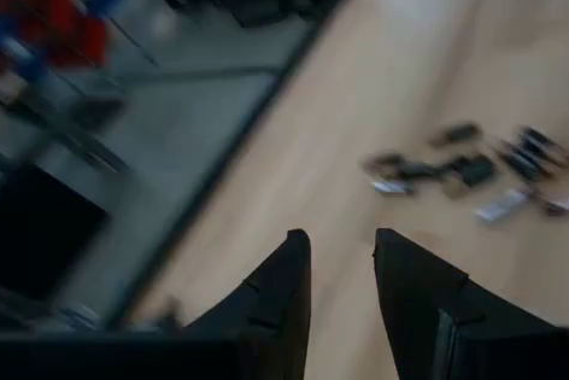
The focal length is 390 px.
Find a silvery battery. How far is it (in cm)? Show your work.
Position in the image: (494, 211)
Opposite edges: (481, 218), (525, 192)
Size in the image = sqrt((525 - 481)^2 + (218 - 192)^2) = 51 px
True size: about 4.0 cm
Depth = focal length * true size / size in the image = 390 * 4.0 / 51 = 30.6 cm
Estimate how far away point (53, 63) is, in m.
3.65
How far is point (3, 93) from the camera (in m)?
2.10
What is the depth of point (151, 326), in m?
0.41
